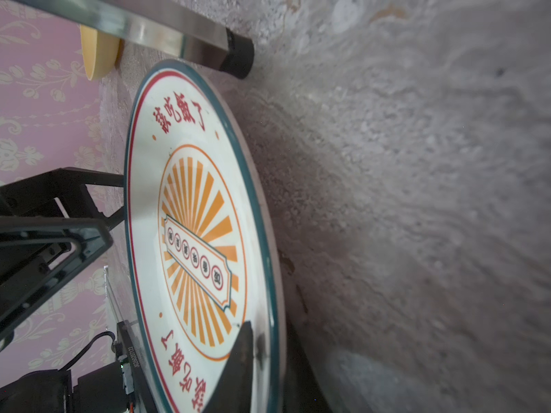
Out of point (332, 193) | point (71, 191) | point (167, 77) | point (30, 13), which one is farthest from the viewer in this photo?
point (30, 13)

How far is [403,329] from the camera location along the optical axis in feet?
0.217

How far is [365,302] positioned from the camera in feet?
0.240

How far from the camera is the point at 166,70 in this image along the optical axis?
0.110m

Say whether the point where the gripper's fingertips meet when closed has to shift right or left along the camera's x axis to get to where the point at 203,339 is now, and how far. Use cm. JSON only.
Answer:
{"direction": "left", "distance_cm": 4.0}

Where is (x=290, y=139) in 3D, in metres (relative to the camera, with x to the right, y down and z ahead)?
(0.006, -0.024, 0.090)

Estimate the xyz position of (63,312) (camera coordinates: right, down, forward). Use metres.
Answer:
(-0.492, 0.229, 0.517)

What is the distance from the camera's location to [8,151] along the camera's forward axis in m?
0.415

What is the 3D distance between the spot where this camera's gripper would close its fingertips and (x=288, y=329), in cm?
1.4

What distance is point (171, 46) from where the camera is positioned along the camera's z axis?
0.088m

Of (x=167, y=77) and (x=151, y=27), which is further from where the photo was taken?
(x=167, y=77)

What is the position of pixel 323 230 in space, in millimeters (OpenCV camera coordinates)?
(16, 8, 82)

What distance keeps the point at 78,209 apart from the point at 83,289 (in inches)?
19.05

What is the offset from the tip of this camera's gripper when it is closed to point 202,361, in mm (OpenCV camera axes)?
(-40, 43, 50)

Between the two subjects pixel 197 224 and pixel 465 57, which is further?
pixel 197 224

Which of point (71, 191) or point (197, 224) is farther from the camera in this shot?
point (71, 191)

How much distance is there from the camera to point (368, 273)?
7.2cm

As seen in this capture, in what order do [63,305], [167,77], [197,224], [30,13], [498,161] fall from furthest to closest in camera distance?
1. [63,305]
2. [30,13]
3. [197,224]
4. [167,77]
5. [498,161]

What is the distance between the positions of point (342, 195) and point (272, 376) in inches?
2.12

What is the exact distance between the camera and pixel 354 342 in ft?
0.253

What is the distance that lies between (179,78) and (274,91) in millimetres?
48

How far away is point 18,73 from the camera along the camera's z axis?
1.334 feet

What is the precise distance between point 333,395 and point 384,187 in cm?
7.1

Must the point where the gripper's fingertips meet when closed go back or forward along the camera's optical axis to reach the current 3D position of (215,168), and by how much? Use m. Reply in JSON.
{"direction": "forward", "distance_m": 0.021}

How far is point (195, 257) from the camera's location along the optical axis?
0.477 ft

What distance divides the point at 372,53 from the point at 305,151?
0.108 feet
